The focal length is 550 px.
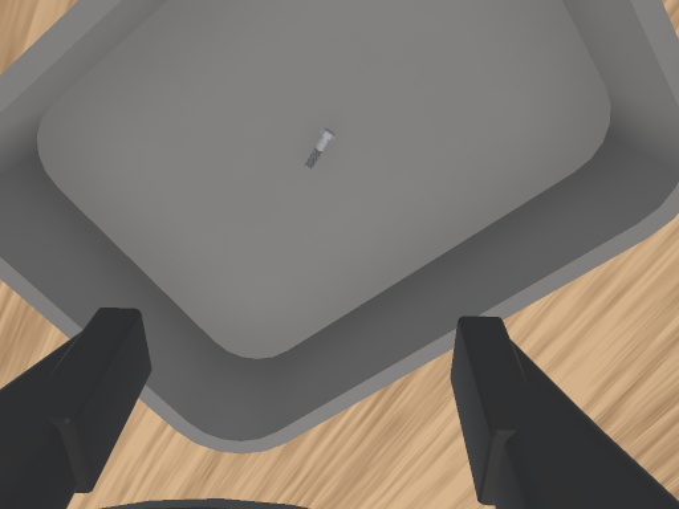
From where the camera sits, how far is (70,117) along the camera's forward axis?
248mm

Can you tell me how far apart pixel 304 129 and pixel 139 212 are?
91mm

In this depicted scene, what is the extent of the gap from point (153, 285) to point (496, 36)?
201 millimetres

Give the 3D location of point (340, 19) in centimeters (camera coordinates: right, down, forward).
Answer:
(0.0, -9.8, 23.0)

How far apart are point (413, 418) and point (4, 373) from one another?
9.35 inches

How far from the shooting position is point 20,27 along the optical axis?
9.20 inches

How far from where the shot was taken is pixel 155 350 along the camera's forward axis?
257mm

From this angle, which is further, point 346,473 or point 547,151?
point 346,473

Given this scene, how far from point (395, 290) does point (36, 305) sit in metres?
0.161

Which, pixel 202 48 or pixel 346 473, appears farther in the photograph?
pixel 346 473

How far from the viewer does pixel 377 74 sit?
0.788 feet

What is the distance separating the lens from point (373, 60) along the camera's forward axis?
237 millimetres

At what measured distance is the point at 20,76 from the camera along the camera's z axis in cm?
18.1

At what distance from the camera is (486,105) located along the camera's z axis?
0.807 feet

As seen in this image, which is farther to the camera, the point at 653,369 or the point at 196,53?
the point at 653,369

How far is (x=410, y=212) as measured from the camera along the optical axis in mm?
269

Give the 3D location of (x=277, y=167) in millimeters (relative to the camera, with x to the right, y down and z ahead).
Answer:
(-29, -41, 259)

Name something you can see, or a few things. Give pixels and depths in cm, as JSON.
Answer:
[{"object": "bin", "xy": [348, 247], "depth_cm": 27.7}, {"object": "bolt", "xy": [320, 146], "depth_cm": 24.9}]
